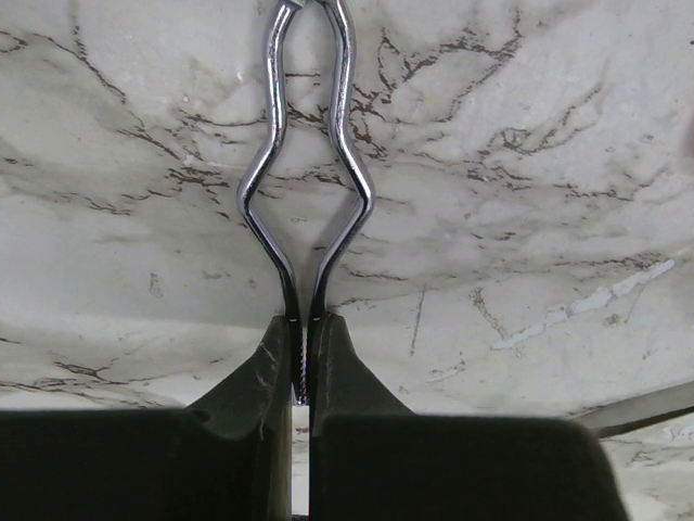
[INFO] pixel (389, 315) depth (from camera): 15.1 cm.
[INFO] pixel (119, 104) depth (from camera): 10.8 cm.
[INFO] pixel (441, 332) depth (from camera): 15.7 cm.
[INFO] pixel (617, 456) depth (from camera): 20.7 cm.
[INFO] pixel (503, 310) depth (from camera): 15.2 cm.
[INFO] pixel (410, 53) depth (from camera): 10.4 cm.
